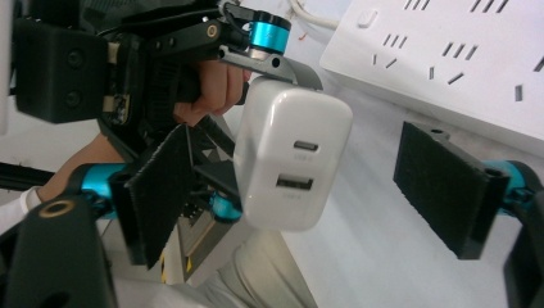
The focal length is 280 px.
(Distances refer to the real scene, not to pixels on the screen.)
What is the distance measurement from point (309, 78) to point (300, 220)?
0.054 m

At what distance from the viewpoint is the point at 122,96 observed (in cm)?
14.9

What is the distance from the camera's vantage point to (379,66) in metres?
0.182

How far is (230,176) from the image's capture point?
0.424 feet

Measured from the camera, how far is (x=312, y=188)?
92 millimetres

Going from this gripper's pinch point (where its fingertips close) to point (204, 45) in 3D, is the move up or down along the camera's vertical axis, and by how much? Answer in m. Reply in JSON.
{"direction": "up", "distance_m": 0.054}

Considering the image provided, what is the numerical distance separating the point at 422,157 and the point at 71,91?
0.506 ft

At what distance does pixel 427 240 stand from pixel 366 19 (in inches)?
6.04

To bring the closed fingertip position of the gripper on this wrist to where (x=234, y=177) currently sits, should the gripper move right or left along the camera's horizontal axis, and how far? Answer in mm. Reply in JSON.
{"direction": "left", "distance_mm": 26}

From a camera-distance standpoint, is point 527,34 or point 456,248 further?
point 527,34

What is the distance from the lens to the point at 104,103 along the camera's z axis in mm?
151

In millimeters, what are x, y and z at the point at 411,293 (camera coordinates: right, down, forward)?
(79, 79, 156)

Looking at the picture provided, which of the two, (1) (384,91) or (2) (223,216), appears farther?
(1) (384,91)

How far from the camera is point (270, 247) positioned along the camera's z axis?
0.418 meters

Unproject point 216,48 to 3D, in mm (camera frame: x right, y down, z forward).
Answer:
(-25, -47, 124)

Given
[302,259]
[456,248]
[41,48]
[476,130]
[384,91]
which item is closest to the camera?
[456,248]

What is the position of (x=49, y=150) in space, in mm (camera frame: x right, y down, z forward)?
(-1696, -22, 2111)

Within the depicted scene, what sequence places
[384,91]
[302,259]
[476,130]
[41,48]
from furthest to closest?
[302,259] → [384,91] → [476,130] → [41,48]

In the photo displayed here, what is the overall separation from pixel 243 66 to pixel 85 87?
0.085 m

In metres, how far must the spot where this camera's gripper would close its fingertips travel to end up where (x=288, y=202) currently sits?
0.022

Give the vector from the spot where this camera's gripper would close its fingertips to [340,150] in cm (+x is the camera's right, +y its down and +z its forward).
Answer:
(1.3, -0.7, -2.3)

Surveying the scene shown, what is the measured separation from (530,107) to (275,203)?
0.116 m

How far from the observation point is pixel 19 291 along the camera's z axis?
0.154 feet

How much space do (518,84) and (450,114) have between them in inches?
1.23

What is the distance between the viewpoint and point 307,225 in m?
0.096

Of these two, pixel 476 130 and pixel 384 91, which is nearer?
pixel 476 130

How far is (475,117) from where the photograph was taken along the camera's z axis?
0.131 meters
